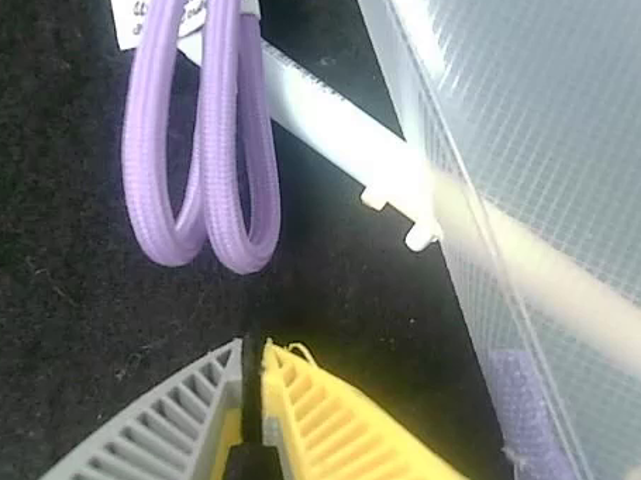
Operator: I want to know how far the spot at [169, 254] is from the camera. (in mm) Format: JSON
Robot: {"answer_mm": 111}
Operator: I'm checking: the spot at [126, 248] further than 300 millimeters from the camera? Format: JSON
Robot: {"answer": false}
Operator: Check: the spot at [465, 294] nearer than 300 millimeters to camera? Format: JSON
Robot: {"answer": true}
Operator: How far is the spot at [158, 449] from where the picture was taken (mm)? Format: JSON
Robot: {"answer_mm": 94}
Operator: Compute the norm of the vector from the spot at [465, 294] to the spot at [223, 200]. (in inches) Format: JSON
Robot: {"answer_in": 2.3}
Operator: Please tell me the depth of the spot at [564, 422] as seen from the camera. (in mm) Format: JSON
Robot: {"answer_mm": 136}
